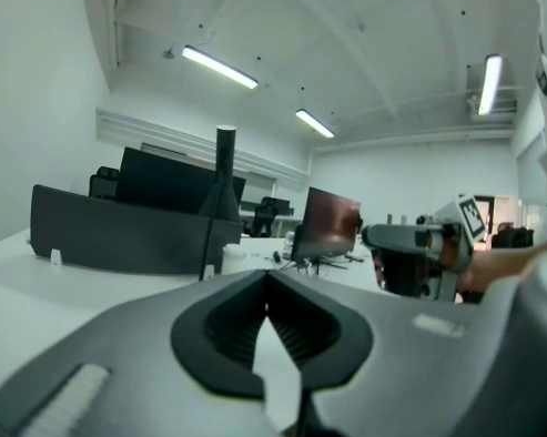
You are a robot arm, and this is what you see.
- Can you tell me whether point 133,78 or the lamp at 218,202 is closer to the camera?
- the lamp at 218,202
- Of point 132,231 and point 199,71, which is a longer way from the camera?
- point 199,71
- Could you estimate how far point 390,172 is from the camera? No need to be exact.
- roughly 3.4 m
- What's the camera's distance to point 273,233? No need to be exact.
- roughly 4.3 m
- How far does point 199,268 lie from the point of view of this shot? No need to be exact.
- roughly 0.7 m
